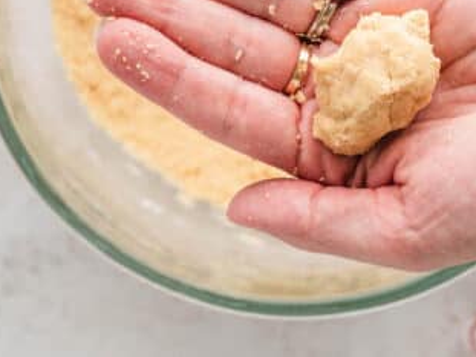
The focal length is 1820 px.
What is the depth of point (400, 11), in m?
0.571
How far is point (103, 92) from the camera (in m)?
0.645
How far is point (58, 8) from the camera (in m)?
0.645
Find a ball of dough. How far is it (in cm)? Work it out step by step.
Location: (375, 81)
Edge pixels: (326, 144), (427, 13)
Apparent size = sqrt((427 - 326)**2 + (144 - 13)**2) = 165 px
Actual size ~ 5.0 cm
Distance from the camera = focal length * actual size / apparent size = 1820 * 5.0 / 165 = 55.2 cm
